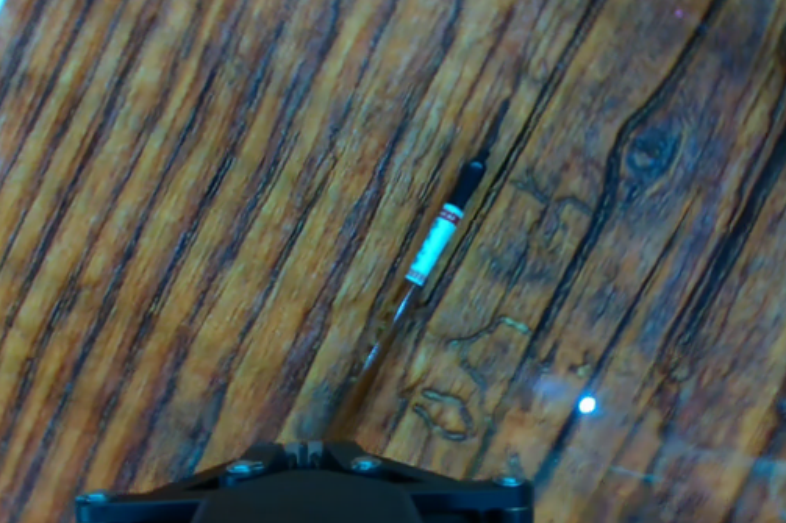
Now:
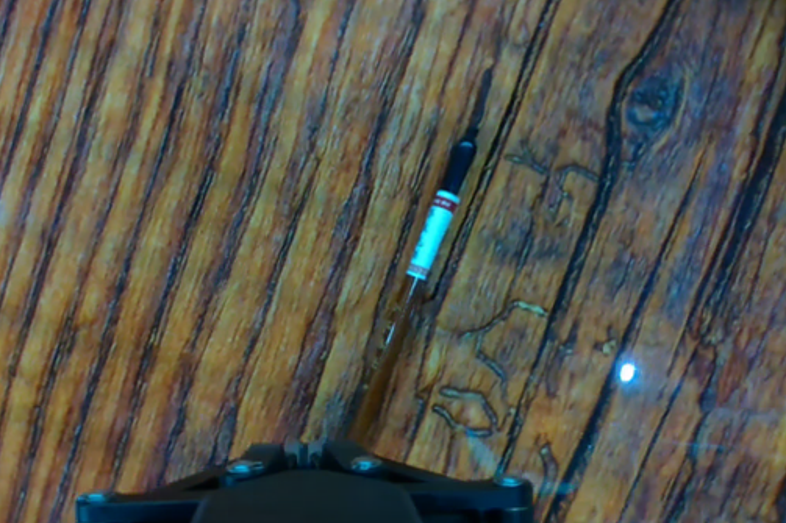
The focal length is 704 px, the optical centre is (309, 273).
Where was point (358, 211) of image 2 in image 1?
[367, 213]
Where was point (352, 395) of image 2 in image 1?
[339, 387]
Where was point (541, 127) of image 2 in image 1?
[547, 159]
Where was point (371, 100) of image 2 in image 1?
[393, 111]
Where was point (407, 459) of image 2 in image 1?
[382, 453]
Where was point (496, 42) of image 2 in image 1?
[516, 75]
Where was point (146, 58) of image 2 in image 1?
[184, 39]
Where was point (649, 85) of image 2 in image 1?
[650, 134]
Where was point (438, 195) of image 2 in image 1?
[444, 209]
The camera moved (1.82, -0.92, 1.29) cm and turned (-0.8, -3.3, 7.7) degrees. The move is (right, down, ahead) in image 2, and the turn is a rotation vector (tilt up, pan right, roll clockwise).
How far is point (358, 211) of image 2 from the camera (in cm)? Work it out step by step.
Same point in image 1: (367, 213)
Lens distortion: small
With the camera's turn undone = (367, 213) rotated by (0.8, 3.3, -7.7) degrees = (399, 193)
Disparity in x = 399 - 358 = 41 px
Pixels from centre = 399 - 309 = 90 px
Depth = (focal length × move right - pixels from centre × move ahead) / disparity = (704 × 1.82 - 90 × 1.29) / 41 = (1281.28 - 116.1) / 41 = 1165.18 / 41 = 28.4 cm
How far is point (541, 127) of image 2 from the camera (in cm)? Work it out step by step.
Same point in image 1: (547, 159)
Lens distortion: small
With the camera's turn undone = (547, 159) rotated by (0.8, 3.3, -7.7) degrees = (575, 112)
Disparity in x = 575 - 541 = 34 px
Pixels from centre = 575 - 309 = 266 px
Depth = (focal length × move right - pixels from centre × move ahead) / disparity = (704 × 1.82 - 266 × 1.29) / 34 = (1281.28 - 343.14) / 34 = 938.14 / 34 = 27.6 cm
